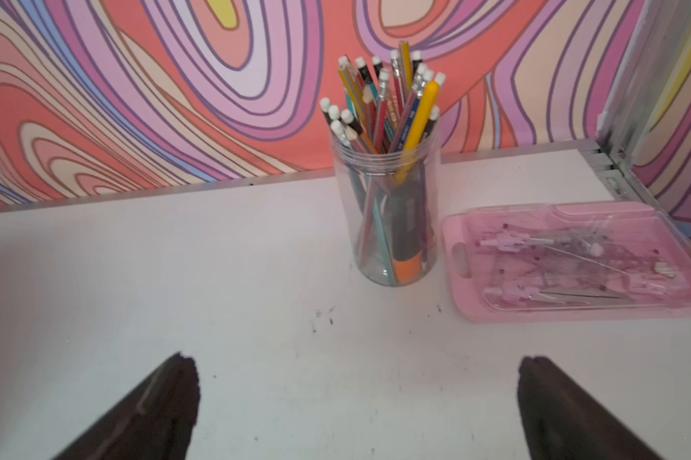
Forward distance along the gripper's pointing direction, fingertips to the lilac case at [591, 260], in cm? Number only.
19
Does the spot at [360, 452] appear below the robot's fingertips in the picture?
yes
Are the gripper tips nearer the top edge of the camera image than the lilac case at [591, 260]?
no
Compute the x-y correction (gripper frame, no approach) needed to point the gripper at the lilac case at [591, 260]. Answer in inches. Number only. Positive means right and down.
(+8, +4)
